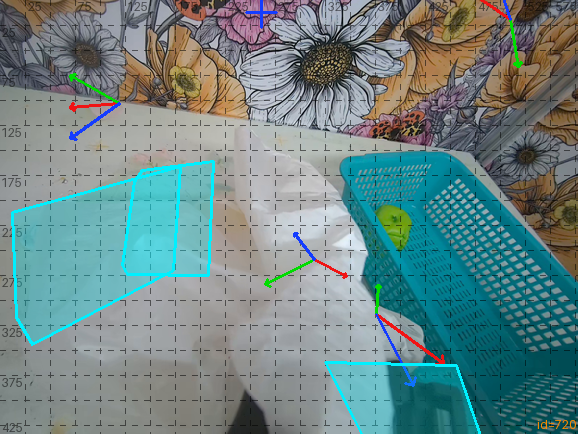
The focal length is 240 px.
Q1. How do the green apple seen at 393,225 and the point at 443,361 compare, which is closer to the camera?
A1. the point at 443,361

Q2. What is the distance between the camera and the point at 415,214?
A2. 50.6 centimetres

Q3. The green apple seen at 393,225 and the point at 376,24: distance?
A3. 35.9 centimetres

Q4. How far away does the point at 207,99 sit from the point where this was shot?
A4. 51.3 centimetres

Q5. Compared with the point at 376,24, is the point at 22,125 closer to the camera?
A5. yes

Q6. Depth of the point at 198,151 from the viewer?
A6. 44.1 centimetres

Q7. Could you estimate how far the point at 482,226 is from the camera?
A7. 43.1 centimetres

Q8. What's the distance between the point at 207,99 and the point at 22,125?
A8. 31.0 centimetres

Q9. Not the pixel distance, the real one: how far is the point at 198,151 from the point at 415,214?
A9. 44.1 centimetres

